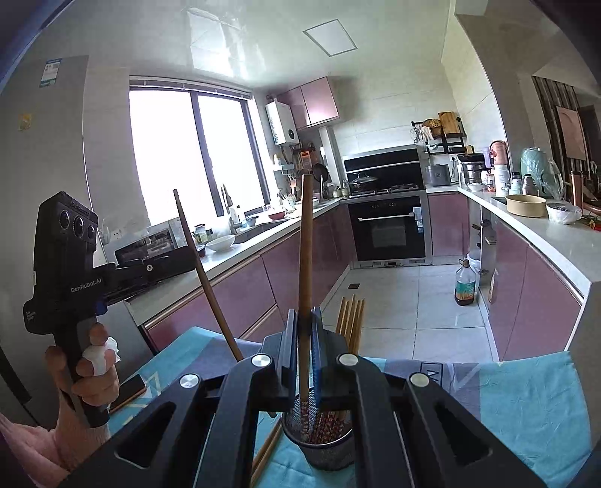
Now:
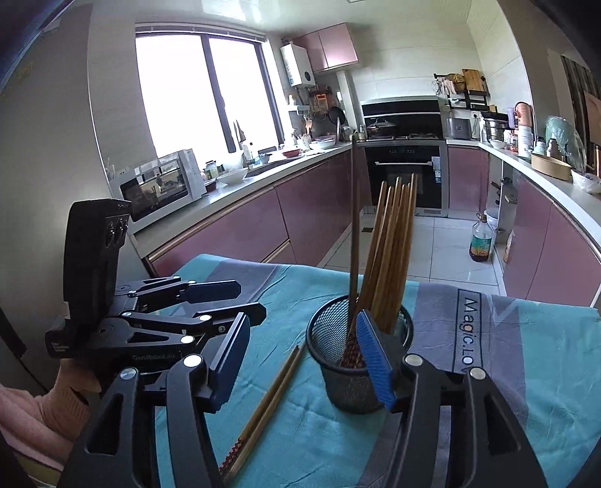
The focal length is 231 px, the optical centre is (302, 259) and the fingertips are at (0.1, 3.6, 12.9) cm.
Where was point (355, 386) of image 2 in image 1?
[325, 454]
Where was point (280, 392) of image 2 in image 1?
[267, 454]
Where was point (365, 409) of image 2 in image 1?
[336, 467]
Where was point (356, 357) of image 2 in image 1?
[322, 436]
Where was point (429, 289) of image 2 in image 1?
[395, 364]
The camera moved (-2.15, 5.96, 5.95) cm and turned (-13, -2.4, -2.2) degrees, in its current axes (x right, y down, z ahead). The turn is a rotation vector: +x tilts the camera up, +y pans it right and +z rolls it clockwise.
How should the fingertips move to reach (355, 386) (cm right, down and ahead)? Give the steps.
Match in image 1: (325, 454)
Lens distortion: too large to triangulate
Depth: about 16.1 cm
Right of the camera: about 4.2 cm
Down from the camera: about 10.1 cm
From the fingertips = (right, down, depth) - fingertips = (4.2, 10.1, 16.1) - (0.1, 3.6, 12.9) = (4.1, 6.5, 3.2) cm
Is that point where the fingertips would close? no
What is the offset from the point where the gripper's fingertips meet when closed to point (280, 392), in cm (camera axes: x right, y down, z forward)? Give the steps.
Match in image 1: (267, 454)
Lens distortion: too large to triangulate
Depth: about 22.9 cm
Right of the camera: about -2.4 cm
Down from the camera: about 14.9 cm
From the fingertips = (right, down, depth) - fingertips = (-2.4, 14.9, 22.9) - (0.1, 3.6, 12.9) = (-2.5, 11.3, 10.0) cm
Is that point where the fingertips would close? no
